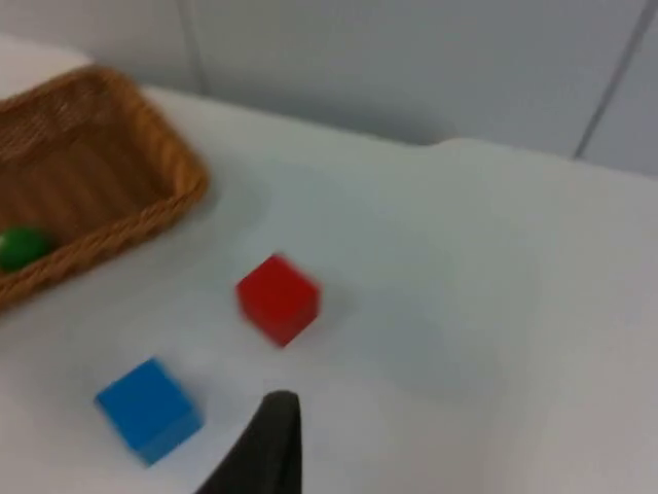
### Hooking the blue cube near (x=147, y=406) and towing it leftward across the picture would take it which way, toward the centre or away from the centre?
Away from the centre

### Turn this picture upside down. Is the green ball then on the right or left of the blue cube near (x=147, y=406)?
Right

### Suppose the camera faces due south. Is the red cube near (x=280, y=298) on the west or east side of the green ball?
West

